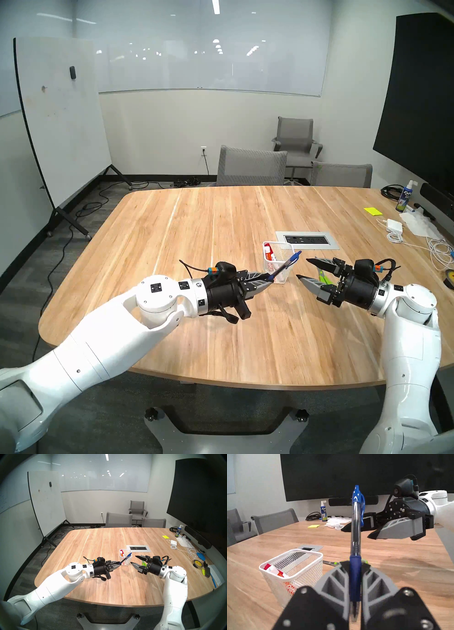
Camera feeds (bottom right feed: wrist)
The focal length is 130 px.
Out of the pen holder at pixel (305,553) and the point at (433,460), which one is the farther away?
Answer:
point at (433,460)
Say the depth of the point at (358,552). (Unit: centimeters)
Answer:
12.2
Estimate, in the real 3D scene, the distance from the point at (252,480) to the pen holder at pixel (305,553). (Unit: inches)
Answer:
83.2
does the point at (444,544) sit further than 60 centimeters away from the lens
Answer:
Yep.
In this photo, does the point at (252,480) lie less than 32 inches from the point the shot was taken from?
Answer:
Nope.
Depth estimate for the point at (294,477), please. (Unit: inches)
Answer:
50.6
